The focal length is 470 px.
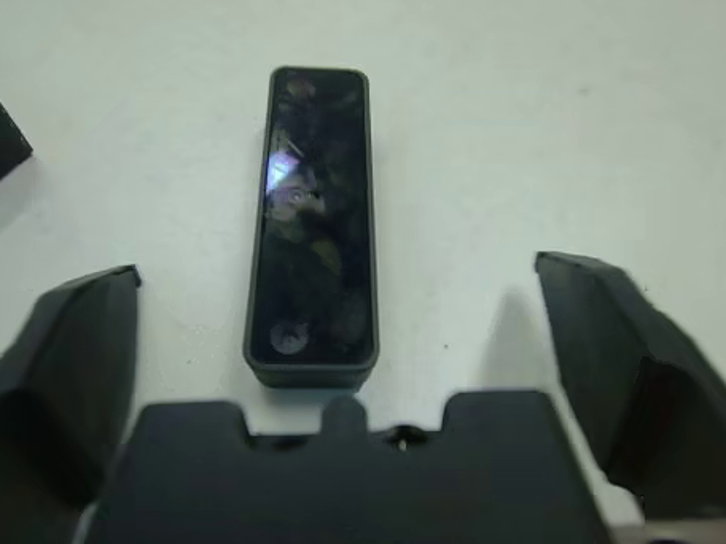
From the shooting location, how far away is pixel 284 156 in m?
0.121

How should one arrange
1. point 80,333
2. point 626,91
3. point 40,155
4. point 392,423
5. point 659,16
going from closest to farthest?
point 80,333 < point 392,423 < point 40,155 < point 626,91 < point 659,16

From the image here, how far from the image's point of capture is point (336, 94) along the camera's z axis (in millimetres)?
131

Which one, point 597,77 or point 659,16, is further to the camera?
point 659,16

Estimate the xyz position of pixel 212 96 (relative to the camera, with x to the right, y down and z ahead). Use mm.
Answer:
(-49, -57, 155)

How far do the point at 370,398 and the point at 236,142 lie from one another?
88 millimetres

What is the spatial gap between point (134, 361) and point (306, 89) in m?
0.083

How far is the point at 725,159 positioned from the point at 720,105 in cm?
2.8

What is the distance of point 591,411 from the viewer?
8.8 cm

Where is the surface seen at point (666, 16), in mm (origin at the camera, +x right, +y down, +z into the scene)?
(124, -105, 198)

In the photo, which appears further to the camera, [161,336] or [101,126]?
[101,126]

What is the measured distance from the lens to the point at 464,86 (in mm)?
167

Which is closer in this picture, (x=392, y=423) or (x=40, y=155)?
(x=392, y=423)

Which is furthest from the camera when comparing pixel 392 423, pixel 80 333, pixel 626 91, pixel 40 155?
pixel 626 91

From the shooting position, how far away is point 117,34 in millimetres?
166

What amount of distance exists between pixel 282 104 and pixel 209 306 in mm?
57

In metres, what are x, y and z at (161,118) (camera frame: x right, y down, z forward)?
(-0.063, -0.048, 0.148)

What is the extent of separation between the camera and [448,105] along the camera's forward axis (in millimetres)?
161

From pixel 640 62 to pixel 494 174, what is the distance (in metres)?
0.087

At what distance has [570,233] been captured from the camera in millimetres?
139

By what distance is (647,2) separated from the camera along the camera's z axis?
202 millimetres

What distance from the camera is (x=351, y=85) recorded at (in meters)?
0.133

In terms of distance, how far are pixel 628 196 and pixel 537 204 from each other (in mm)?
30
